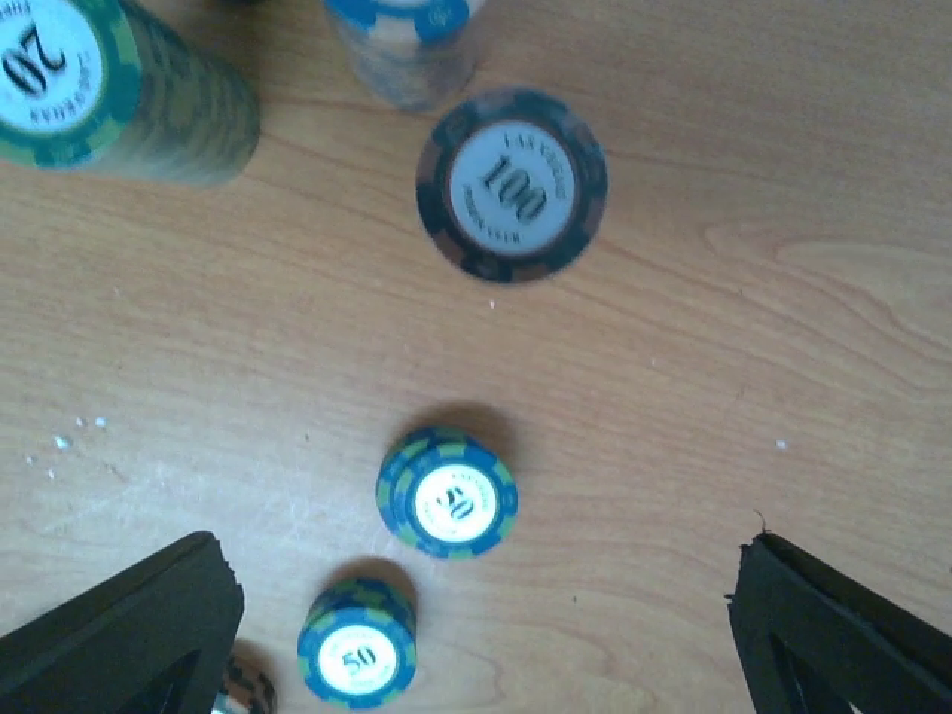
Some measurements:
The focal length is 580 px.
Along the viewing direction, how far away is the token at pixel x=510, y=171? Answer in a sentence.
Looking through the camera, the token at pixel x=510, y=171 is about 11.9 centimetres away.
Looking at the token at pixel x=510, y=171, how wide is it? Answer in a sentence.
The real width of the token at pixel x=510, y=171 is roughly 4.0 centimetres.
